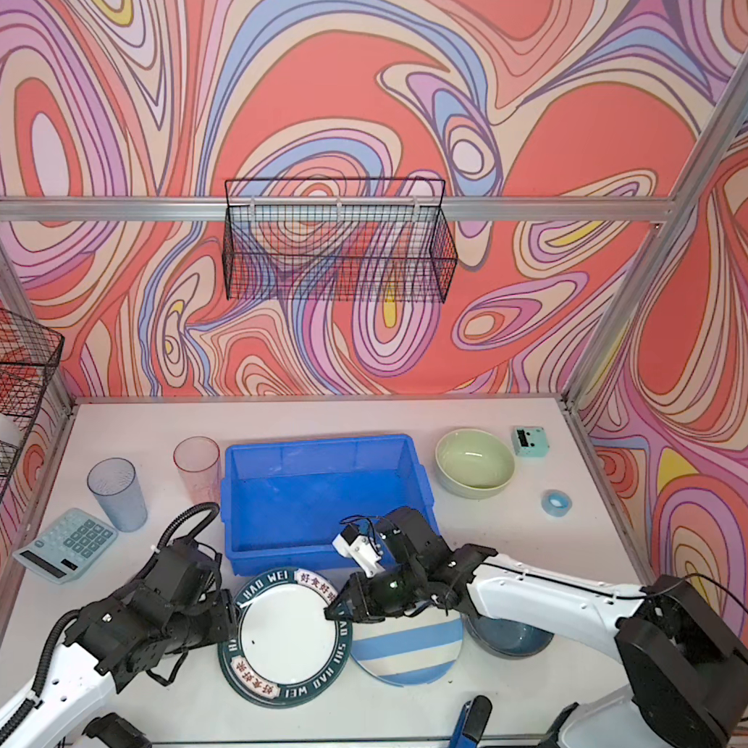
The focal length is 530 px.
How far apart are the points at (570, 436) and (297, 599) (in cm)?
75.1
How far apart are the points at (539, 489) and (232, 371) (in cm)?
70.9
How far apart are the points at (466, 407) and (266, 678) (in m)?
0.79
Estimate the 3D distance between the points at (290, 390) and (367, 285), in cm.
31.4
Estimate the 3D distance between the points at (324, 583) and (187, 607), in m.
0.28
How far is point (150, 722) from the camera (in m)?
0.82
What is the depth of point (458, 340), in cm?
118.2
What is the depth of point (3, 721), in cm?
45.6
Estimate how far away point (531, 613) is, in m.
0.56
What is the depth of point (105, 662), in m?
0.50
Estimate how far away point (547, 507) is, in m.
1.04
